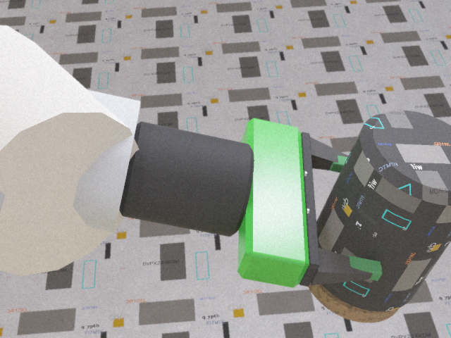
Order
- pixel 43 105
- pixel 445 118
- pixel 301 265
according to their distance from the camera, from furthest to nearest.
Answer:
pixel 445 118 > pixel 301 265 > pixel 43 105

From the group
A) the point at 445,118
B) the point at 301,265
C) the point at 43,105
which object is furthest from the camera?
the point at 445,118

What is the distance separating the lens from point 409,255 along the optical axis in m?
0.464

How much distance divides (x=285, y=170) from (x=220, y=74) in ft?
6.155

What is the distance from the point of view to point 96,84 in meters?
2.325

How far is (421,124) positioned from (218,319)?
4.036ft

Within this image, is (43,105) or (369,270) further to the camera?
(369,270)

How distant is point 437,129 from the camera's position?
475 millimetres

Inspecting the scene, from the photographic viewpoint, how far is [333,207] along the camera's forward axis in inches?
19.12

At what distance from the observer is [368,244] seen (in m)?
0.466

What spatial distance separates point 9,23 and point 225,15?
2.427ft

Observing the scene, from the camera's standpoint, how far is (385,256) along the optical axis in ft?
1.531

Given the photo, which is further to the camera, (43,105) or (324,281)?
(324,281)

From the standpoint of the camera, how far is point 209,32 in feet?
8.301

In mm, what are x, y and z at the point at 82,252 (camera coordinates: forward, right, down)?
(467, -88, 51)

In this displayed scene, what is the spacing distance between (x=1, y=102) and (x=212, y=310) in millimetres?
1305

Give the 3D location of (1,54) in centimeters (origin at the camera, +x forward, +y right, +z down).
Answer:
(44.5, -13.1, -6.7)

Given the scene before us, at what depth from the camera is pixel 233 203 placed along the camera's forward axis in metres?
0.458

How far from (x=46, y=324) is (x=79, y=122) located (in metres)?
1.325

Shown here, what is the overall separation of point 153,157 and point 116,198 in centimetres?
3.4

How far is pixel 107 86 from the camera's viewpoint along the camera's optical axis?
2312 mm

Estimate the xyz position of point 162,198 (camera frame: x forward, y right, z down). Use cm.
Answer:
(45.4, -3.8, 1.7)
